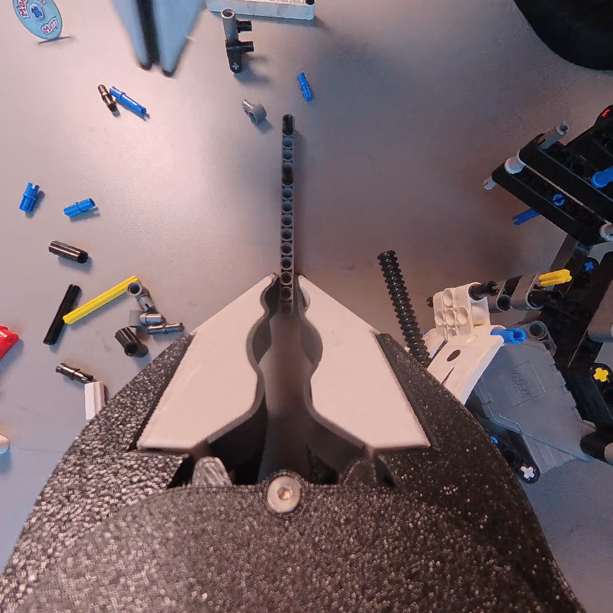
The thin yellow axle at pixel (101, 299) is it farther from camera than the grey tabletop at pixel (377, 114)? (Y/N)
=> N
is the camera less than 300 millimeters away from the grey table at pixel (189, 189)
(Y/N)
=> Y
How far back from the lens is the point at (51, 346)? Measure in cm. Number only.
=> 13.7
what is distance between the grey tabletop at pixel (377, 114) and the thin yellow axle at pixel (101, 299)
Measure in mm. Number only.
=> 190
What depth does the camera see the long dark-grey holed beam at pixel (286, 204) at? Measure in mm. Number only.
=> 159
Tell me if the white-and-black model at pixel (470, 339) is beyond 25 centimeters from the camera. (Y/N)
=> N
